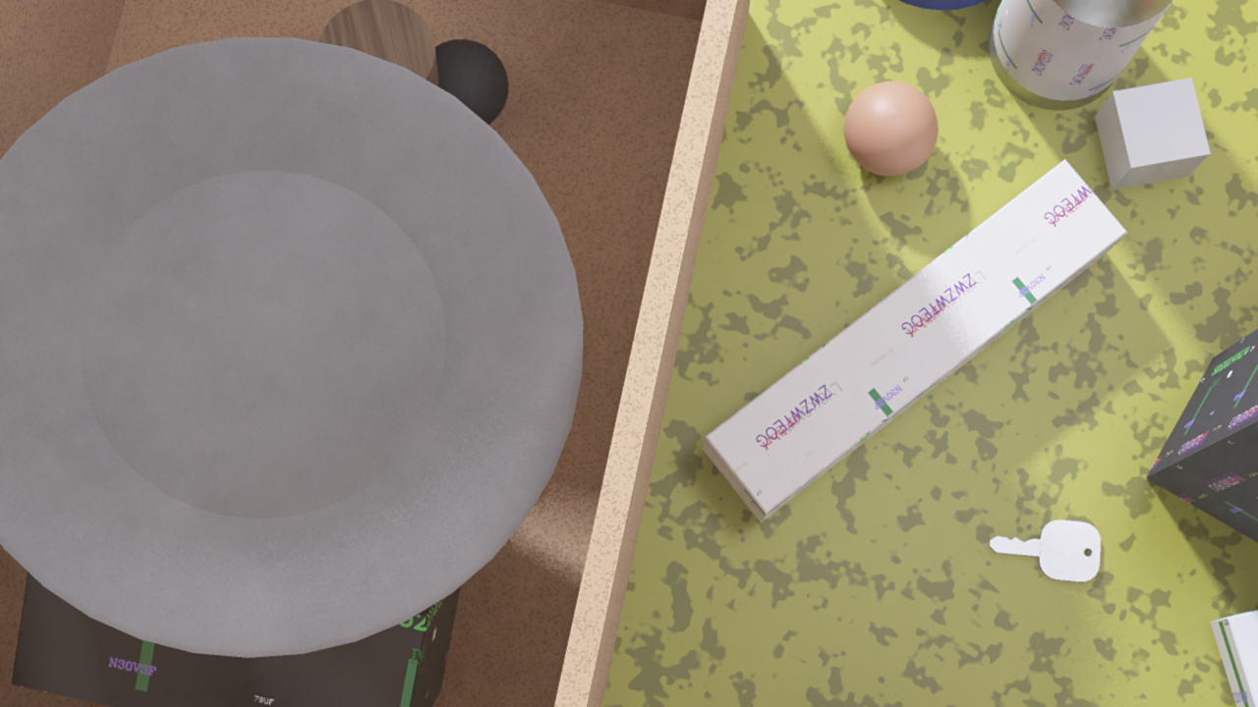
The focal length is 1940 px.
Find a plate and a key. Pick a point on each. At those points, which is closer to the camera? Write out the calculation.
Plate: pixel (273, 347), depth ≈ 69.2 cm
Key: pixel (1058, 550), depth ≈ 86.6 cm
Compare the depths: 69.2 < 86.6
Answer: plate
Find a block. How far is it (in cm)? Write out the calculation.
Location: (1152, 134)
Edges: (1101, 142), (1202, 125)
Size in the image = √((1202 − 1101)² + (142 − 125)²) = 102 px
Actual size ≈ 4.6 cm
Depth = focal length × actual size ÷ size in the image = 1940 × 4.6 ÷ 102 = 87.5 cm
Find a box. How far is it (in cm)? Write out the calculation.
Location: (912, 341)
Edges: (729, 482), (1096, 196)
Size in the image = √((1096 − 729)² + (482 − 196)²) = 465 px
Actual size ≈ 20.7 cm
Depth = focal length × actual size ÷ size in the image = 1940 × 20.7 ÷ 465 = 86.4 cm
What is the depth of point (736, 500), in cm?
87.4
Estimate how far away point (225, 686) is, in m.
0.763
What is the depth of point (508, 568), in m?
0.866
